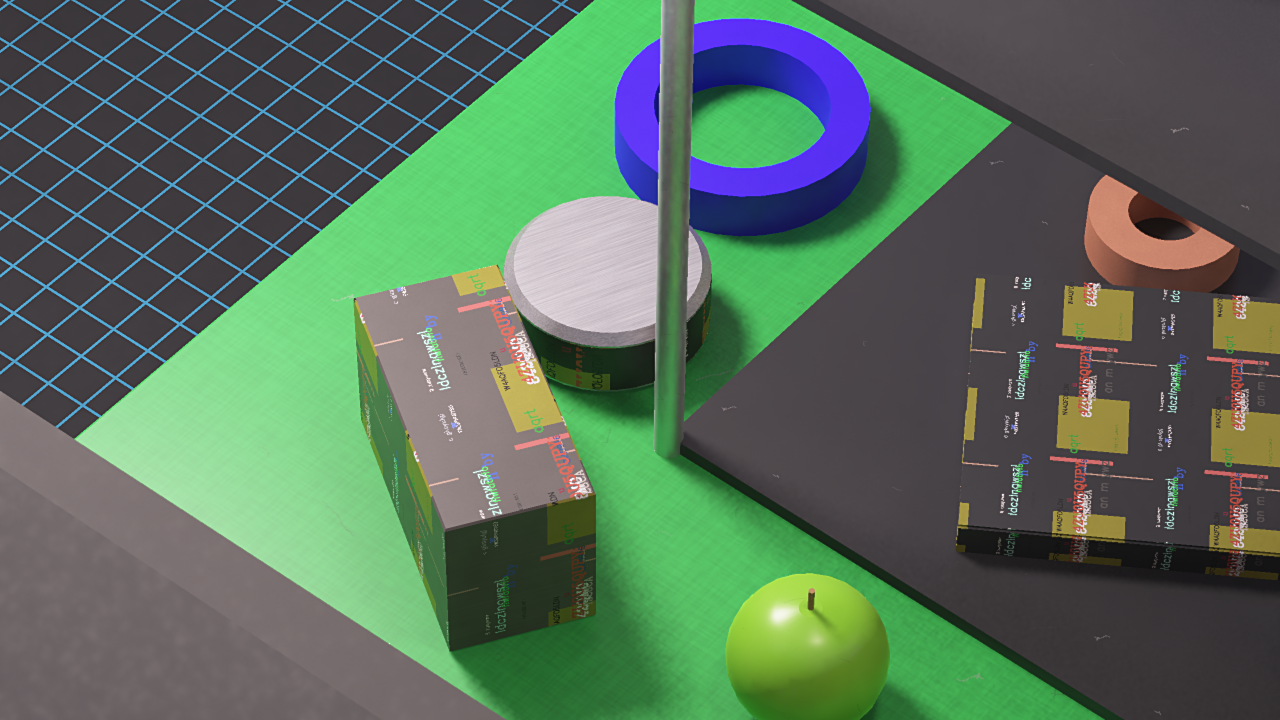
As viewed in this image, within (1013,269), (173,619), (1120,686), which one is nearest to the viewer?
(173,619)

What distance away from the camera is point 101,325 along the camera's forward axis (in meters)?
2.735

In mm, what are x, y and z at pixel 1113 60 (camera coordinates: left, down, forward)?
(-161, -102, 1347)

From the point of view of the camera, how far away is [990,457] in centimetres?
156.7

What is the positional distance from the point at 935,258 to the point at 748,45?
0.136 meters

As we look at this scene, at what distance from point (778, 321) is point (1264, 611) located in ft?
0.796

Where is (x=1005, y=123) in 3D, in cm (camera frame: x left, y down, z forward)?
(-15.9, -10.3, 172.6)

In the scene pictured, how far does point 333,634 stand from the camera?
1.038m

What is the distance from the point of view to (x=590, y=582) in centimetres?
152.4

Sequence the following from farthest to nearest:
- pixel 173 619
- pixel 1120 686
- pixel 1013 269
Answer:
pixel 1013 269 > pixel 1120 686 > pixel 173 619

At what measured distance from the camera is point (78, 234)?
2794mm

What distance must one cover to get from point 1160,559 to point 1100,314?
0.123 metres

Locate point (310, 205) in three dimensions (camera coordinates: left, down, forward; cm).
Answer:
(23.4, -11.0, 281.5)

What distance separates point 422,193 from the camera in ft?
5.558

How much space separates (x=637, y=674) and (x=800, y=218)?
9.82 inches

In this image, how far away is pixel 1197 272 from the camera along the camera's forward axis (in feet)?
5.367

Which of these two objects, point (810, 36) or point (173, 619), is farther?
point (810, 36)

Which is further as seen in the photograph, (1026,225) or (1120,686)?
(1026,225)

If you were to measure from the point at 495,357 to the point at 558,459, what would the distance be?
0.189 ft

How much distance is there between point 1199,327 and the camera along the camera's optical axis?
1.615 m

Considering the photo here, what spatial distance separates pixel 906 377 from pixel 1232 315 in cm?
13.6

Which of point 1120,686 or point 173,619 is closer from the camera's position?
point 173,619

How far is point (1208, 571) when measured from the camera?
1547 millimetres
